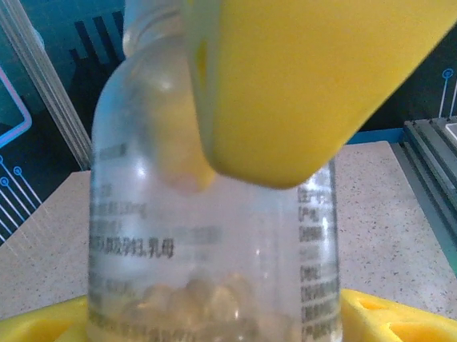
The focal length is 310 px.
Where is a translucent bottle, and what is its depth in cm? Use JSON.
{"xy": [214, 288], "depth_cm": 4.9}
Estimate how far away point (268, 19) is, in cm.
3.6
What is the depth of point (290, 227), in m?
0.053
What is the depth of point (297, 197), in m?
0.054
